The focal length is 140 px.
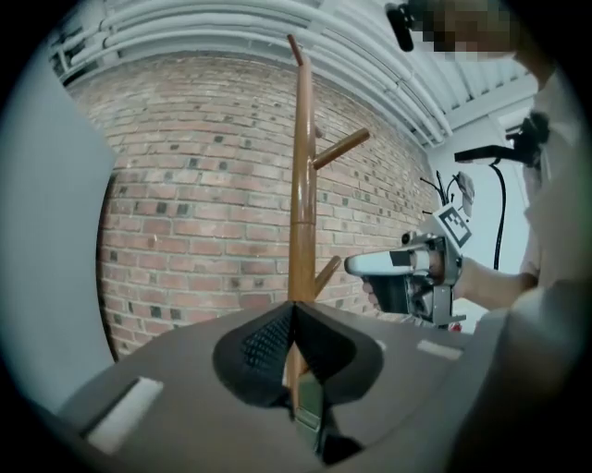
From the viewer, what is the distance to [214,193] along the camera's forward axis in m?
0.43

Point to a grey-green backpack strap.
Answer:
(311,406)

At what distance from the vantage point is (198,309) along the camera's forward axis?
1.238ft

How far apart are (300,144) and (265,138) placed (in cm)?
46.2

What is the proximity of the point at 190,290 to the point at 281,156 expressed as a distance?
1.981 feet

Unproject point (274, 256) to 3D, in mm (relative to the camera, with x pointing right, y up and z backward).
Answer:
(-72, -73, -487)

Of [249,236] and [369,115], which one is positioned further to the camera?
[369,115]

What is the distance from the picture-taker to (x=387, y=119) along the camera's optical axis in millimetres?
984

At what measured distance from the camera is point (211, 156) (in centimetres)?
43.1

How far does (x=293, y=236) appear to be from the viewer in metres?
0.16

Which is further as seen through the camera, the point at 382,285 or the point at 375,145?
the point at 375,145

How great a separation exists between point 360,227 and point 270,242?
1.455ft

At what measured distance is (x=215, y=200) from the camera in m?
0.43

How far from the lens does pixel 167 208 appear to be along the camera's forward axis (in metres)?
0.37

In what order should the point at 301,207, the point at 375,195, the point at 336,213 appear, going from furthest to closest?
the point at 375,195
the point at 336,213
the point at 301,207

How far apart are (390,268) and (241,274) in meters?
0.43

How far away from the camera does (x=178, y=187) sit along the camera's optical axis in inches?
15.19

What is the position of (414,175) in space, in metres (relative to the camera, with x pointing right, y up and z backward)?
(1.127, 0.572, -1.006)
